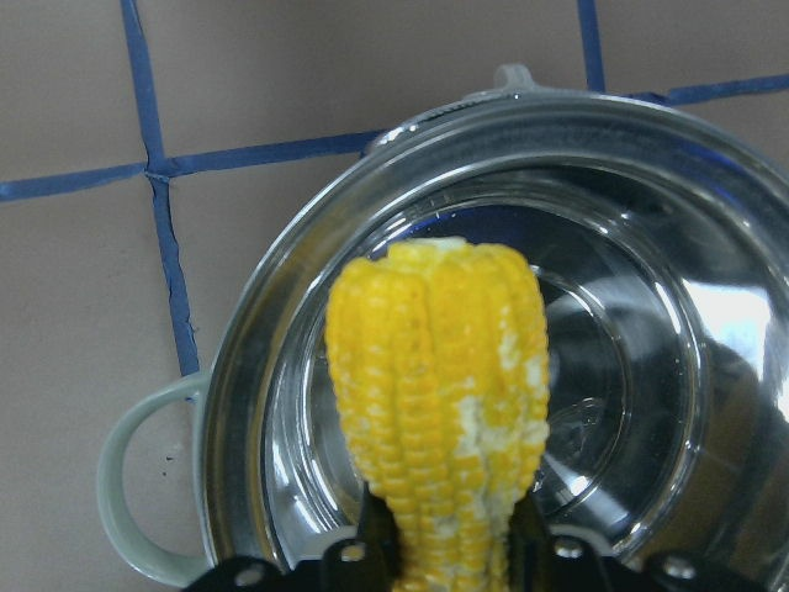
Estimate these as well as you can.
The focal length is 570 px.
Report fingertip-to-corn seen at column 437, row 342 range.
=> Roughly 64 millimetres.
